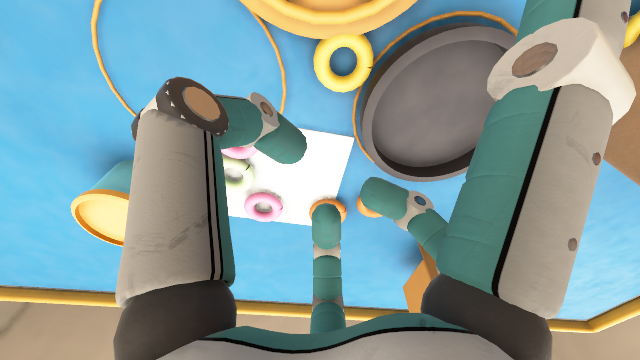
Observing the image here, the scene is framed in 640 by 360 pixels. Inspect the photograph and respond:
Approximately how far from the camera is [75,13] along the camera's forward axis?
22.6 cm

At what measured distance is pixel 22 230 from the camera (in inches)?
17.05

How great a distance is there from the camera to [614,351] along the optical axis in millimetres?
1636

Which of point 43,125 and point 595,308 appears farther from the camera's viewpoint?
point 595,308

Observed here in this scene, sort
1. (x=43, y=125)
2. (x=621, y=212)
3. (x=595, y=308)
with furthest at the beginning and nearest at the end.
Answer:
(x=595, y=308), (x=621, y=212), (x=43, y=125)

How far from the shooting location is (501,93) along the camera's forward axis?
0.166ft

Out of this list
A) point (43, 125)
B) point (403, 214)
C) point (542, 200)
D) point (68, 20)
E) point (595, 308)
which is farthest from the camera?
point (595, 308)

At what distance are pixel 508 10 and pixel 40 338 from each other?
323.2cm

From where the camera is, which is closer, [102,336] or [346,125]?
[346,125]

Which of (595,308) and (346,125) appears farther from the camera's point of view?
(595,308)

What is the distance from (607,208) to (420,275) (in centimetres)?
31.3

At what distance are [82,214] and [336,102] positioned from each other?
13.47 inches

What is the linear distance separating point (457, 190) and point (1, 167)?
25.72 inches

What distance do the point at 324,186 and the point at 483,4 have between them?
0.259 meters

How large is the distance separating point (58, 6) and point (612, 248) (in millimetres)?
874

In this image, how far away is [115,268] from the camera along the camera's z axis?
515 millimetres

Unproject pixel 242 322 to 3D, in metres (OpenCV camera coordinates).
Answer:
(-0.693, 1.274, 2.187)

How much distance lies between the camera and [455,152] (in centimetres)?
31.6

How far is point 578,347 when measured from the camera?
1838 mm

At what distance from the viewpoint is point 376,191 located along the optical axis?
0.127m

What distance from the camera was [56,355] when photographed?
6.094ft

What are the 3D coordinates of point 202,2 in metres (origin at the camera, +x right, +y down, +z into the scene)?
(-0.106, -0.160, 0.220)

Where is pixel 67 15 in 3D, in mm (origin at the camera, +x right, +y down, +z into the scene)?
(-234, -153, 227)
